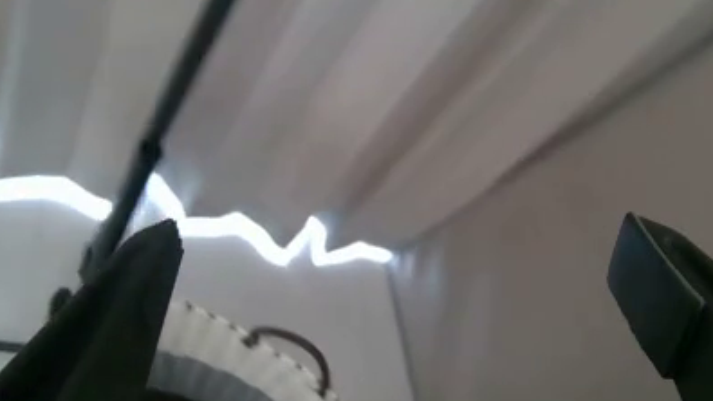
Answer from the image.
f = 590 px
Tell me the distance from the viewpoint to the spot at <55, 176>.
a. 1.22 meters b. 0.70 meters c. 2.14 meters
a
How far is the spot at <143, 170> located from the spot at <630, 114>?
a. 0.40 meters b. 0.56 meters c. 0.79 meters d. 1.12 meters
d
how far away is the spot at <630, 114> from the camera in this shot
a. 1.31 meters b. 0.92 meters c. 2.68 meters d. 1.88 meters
a
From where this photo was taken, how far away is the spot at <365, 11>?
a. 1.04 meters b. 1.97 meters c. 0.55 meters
a
